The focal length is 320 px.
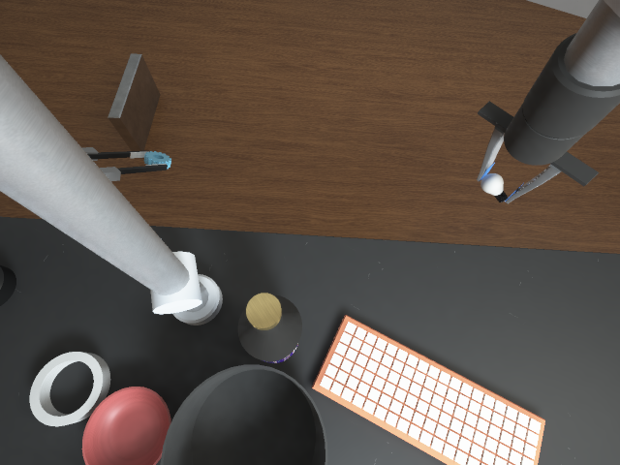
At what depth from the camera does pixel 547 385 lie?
0.554 metres

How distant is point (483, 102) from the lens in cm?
186.0

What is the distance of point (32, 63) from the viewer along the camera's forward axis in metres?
1.760

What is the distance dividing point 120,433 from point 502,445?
1.906ft

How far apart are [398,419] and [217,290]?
14.04 inches

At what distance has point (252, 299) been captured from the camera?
0.921ft

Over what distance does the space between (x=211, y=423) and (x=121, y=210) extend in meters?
0.400

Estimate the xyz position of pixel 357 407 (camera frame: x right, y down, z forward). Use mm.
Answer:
(75, 275, 510)

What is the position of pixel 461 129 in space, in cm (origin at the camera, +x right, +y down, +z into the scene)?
(82.9, -56.4, 177.0)

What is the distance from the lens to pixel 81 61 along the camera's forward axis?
70.37 inches

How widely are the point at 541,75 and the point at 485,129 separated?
1757 millimetres

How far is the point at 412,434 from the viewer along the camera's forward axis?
1.632 ft

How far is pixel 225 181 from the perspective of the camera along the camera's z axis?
1550 mm

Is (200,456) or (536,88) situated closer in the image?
(536,88)

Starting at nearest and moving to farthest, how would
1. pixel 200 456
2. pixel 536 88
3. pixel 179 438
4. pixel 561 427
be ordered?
pixel 536 88 → pixel 179 438 → pixel 200 456 → pixel 561 427

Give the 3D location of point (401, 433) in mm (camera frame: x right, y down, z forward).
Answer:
(141, 310, 500)

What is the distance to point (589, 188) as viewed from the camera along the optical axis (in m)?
1.670

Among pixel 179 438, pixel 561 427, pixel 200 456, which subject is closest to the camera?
pixel 179 438

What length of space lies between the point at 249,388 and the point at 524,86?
7.438 feet

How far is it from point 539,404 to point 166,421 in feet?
1.970

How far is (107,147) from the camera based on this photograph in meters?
1.582

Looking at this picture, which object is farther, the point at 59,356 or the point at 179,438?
the point at 59,356

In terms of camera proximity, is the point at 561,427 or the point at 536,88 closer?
the point at 536,88
